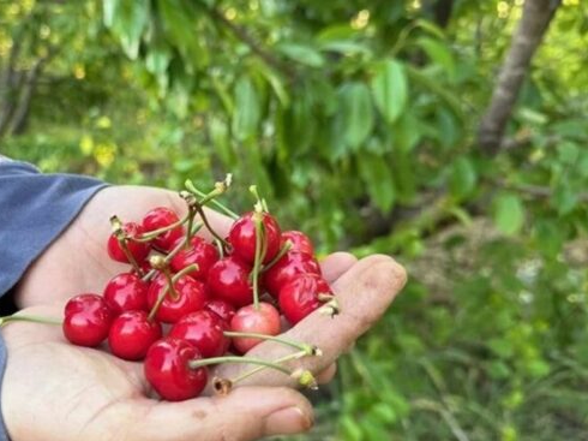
Is the distance from the camera to the spot at pixel (x=283, y=399) smaller than the distance from the camera to the pile of cherries?

Yes

Where along the depth axis is the spot at pixel (x=160, y=356), counting from the camera in centimetres? A rough figure will do.

45 cm

what's the real distance the red cherry at (x=174, y=370) to the spot at pixel (x=28, y=403)
Use centimetres. A rough figure will do.

5 cm

Give me the range from the camera to the red cherry at (x=174, y=370). Use centimetres. A rough figure will do.

44 cm

So how far away from us is the spot at pixel (x=113, y=325) in this picture in centimetres? A rough figure will do.

48 cm

How far into the scene is the spot at pixel (x=28, y=403), counting from the camera in centimetres? A rough figure will do.

42 cm

